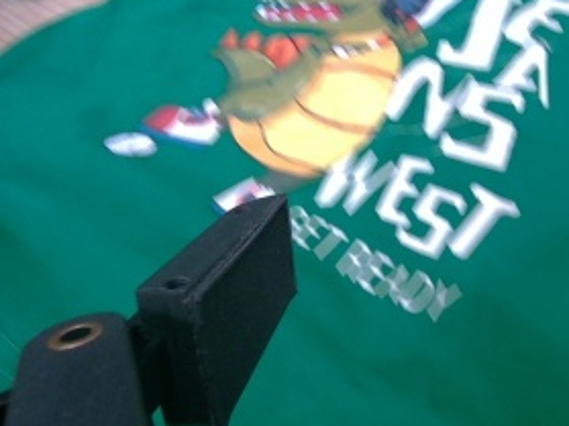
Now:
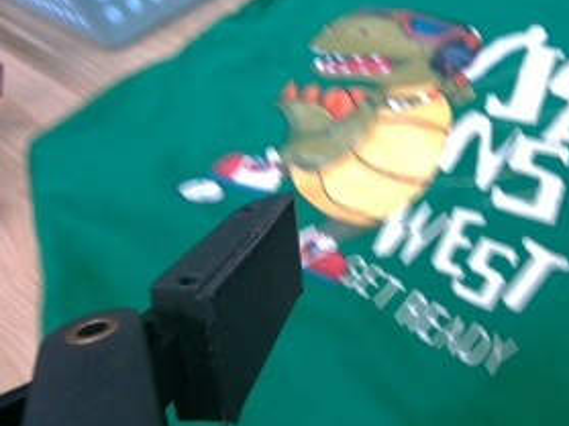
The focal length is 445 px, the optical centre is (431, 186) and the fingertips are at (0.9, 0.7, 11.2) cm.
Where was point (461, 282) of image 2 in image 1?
[407, 230]
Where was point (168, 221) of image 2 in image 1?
[92, 176]
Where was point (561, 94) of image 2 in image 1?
[516, 39]
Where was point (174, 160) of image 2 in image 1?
[101, 113]
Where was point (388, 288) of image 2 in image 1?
[330, 239]
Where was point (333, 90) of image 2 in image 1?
[276, 38]
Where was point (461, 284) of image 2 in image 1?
[407, 232]
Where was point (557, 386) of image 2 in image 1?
[501, 330]
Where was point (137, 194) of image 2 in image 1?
[59, 150]
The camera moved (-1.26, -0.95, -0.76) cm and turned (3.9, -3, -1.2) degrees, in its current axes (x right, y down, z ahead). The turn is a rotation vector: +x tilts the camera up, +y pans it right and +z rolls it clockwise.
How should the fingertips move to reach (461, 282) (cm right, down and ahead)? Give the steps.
Same point in image 1: (407, 230)
Lens distortion: small
With the camera's turn undone = (407, 230) rotated by (-3.9, 3, 1.2) degrees = (429, 260)
Shift in x = 429 - 461 = -32 px
Pixels from centre = 429 - 431 = -2 px
Depth = (focal length · move right - pixels from centre · move ahead) / shift = (445 · (-1.26) - (-2) · (-0.76)) / (-32) = (-560.7 - 1.52) / (-32) = -562.22 / (-32) = 17.6 cm
Right of the camera = (x - centre x) · depth / focal length = (461 - 431) · 17.6 / 445 = 1.2 cm
Down from the camera = (y - centre y) · depth / focal length = (282 - 186) · 17.6 / 445 = 3.8 cm
From the fingertips = (right, down, depth) - fingertips = (1.2, 3.8, 17.6) - (0.9, 0.7, 11.2) = (0.3, 3.1, 6.4) cm
Between the fingers? no
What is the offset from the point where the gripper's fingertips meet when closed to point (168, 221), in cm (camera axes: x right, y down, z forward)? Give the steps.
Same point in image 1: (92, 176)
Lens distortion: small
With the camera's turn undone = (92, 176) rotated by (-3.9, 3, 1.2) degrees = (127, 200)
Shift in x = 127 - 168 = -41 px
Pixels from centre = 127 - 431 = -304 px
Depth = (focal length · move right - pixels from centre · move ahead) / shift = (445 · (-1.26) - (-304) · (-0.76)) / (-41) = (-560.7 - 231.04) / (-41) = -791.74 / (-41) = 19.3 cm
Right of the camera = (x - centre x) · depth / focal length = (168 - 431) · 19.3 / 445 = -11.4 cm
Down from the camera = (y - centre y) · depth / focal length = (221 - 186) · 19.3 / 445 = 1.5 cm
From the fingertips = (right, down, depth) - fingertips = (-11.4, 1.5, 19.3) - (0.9, 0.7, 11.2) = (-12.3, 0.8, 8.1) cm
Between the fingers? no
